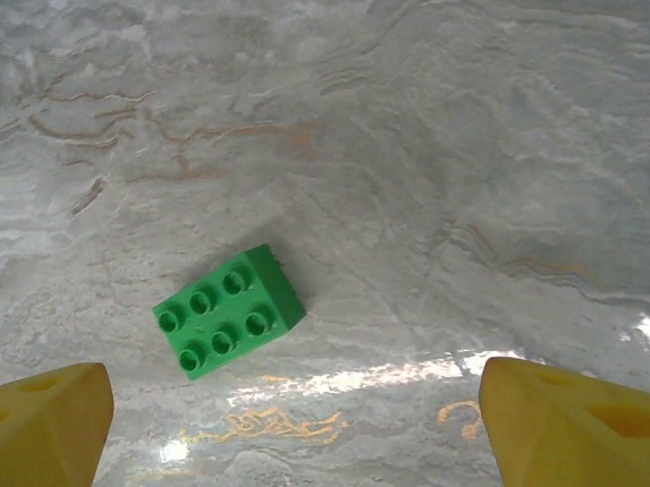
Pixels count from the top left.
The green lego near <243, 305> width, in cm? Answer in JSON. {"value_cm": 3.1}
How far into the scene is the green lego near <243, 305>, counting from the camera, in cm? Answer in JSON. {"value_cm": 15.6}
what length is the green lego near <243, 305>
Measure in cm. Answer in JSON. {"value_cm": 5.1}
